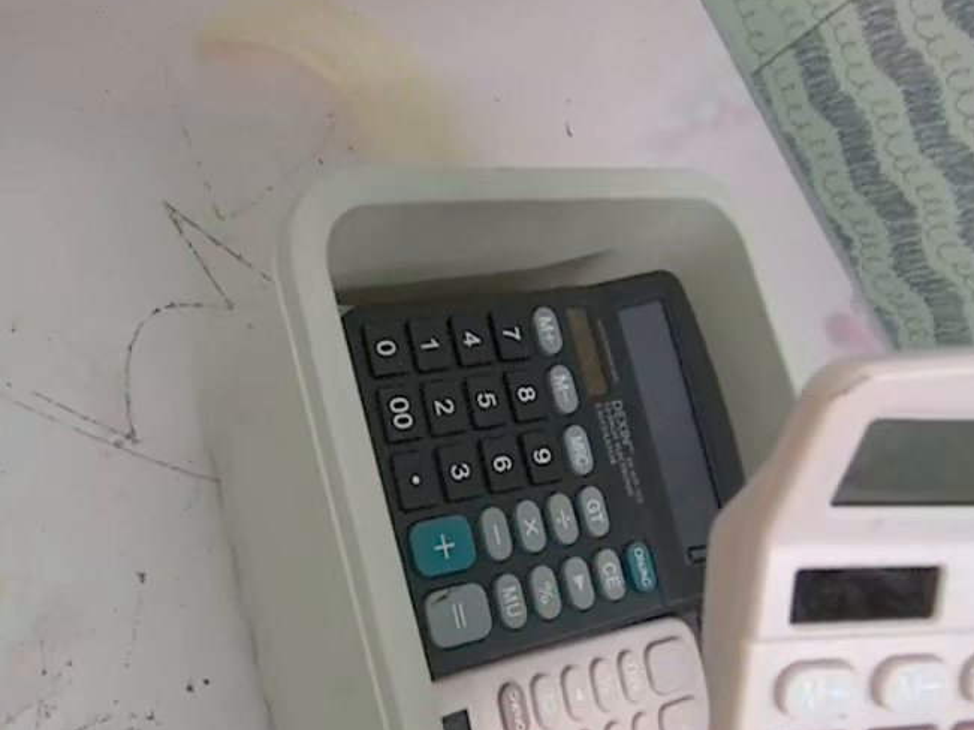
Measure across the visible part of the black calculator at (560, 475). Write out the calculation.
Physical size ≈ 11.8 cm
Edge pixels: (519, 291), (596, 633)
Size in pixels = √((596 - 519)² + (633 - 291)²) = 351 px
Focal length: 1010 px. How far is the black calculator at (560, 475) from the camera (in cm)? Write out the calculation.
Depth = focal length · physical size / size in pixels = 1010 · 11.8 / 351 = 34.0 cm
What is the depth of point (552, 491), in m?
0.358
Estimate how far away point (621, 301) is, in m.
0.391
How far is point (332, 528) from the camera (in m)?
0.280
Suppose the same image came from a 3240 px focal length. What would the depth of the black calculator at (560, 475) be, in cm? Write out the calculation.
Depth = focal length · physical size / size in pixels = 3240 · 11.8 / 351 = 108.9 cm
